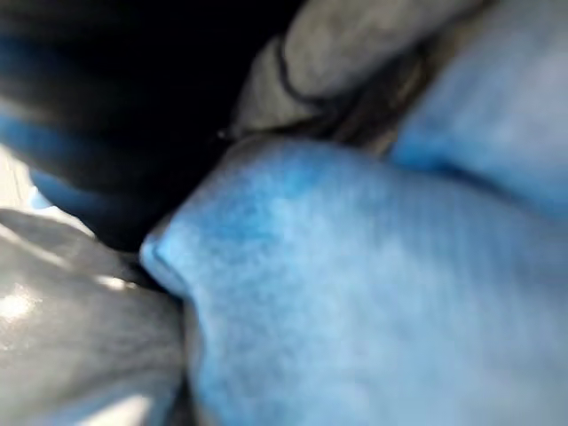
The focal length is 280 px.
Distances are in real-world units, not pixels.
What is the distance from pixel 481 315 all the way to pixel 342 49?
5.2 centimetres

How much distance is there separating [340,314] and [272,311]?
0.045 ft

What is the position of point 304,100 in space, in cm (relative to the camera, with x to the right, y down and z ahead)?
(0.7, -2.7, 6.1)

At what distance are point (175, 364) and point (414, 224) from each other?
6.4cm

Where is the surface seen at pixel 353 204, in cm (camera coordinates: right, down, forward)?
(1.7, -0.5, 5.7)

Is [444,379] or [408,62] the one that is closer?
[444,379]

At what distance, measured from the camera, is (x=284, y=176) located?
6.1 cm

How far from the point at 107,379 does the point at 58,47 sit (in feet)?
0.214

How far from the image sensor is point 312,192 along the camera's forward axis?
6.0 cm

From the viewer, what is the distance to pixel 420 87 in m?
0.067

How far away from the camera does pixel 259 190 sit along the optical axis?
63mm

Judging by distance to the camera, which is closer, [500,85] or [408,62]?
[500,85]

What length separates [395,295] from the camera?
5.2 cm

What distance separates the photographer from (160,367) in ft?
0.221

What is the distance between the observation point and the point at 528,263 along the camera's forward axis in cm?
4.7

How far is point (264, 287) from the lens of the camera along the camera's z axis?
6.1 cm

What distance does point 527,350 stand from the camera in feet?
0.145

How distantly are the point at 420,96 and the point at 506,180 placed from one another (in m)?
0.030

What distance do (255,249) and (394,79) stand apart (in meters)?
0.054

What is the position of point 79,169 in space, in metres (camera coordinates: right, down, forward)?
(-0.043, -0.013, 0.063)
